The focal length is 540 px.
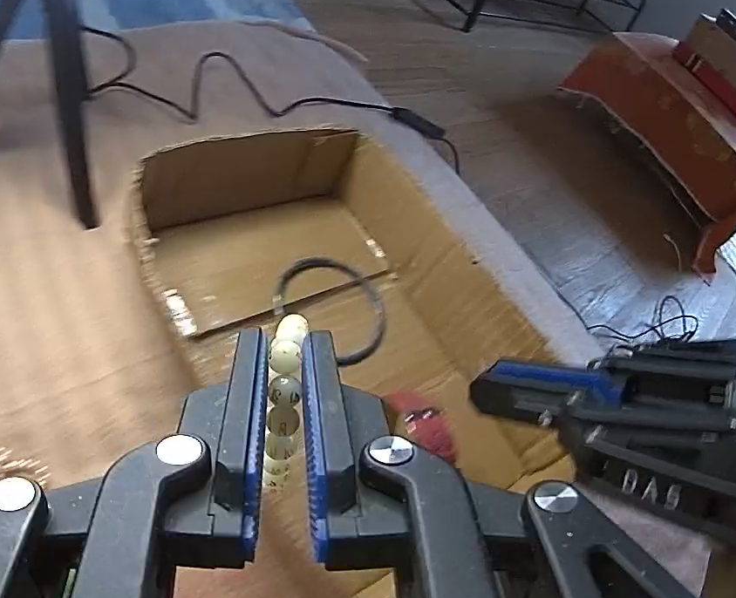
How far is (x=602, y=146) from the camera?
58.59 inches

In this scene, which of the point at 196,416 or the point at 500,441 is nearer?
the point at 196,416

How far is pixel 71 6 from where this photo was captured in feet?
0.76

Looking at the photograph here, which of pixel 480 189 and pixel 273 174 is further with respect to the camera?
pixel 480 189

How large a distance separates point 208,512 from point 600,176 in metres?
1.49

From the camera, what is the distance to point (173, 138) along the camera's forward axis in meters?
0.38

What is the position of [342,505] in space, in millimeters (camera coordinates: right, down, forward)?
(-3, 32, 79)

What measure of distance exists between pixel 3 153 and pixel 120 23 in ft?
0.79

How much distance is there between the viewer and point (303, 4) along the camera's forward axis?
134.6 cm

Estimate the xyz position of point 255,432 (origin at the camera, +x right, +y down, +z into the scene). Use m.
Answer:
(-0.018, 0.023, 0.088)

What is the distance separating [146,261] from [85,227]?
0.345 feet

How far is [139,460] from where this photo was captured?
7.6cm

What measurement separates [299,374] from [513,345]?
221mm

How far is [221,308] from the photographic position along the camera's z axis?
30.0 cm

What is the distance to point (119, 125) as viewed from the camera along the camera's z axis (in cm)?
36.1

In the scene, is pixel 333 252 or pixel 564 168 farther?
pixel 564 168

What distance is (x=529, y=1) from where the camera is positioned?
223.9cm

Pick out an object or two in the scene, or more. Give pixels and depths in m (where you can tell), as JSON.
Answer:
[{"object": "black tripod", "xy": [65, 51], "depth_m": 0.242}, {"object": "cream bead bracelet", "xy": [282, 401]}]
